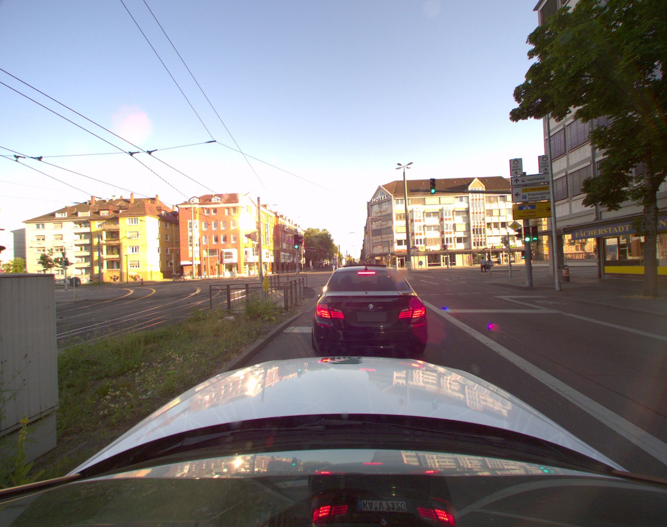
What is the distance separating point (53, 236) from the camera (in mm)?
59463

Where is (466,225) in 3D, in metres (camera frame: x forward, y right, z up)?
(56.18, 28.87, 8.07)

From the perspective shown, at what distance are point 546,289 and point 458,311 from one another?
7.75 meters

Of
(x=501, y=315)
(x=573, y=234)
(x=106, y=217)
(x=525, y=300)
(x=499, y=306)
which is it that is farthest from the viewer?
(x=106, y=217)

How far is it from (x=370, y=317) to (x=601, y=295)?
10995mm

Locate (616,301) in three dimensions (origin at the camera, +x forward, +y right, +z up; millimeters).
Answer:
(8069, 8993, -1257)

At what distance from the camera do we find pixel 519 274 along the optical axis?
21598 millimetres

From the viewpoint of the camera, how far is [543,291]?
11.2 metres

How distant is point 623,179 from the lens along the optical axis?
10.5 metres

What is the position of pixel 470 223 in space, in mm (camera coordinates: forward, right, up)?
(56079, 29728, 8506)

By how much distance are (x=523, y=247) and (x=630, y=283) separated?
51747 millimetres

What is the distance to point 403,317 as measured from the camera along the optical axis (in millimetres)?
3423

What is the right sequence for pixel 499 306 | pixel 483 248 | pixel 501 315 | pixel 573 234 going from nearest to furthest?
1. pixel 501 315
2. pixel 499 306
3. pixel 573 234
4. pixel 483 248

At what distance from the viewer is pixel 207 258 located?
190 feet

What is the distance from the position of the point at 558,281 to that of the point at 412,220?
46801mm

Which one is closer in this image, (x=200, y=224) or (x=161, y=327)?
(x=161, y=327)

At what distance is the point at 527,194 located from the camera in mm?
13290

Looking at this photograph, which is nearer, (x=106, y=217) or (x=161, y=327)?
(x=161, y=327)

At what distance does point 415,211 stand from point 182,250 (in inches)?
2111

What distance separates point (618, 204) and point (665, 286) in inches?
154

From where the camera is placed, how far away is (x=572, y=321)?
237 inches

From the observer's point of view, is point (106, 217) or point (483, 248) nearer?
point (483, 248)

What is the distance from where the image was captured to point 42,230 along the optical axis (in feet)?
195
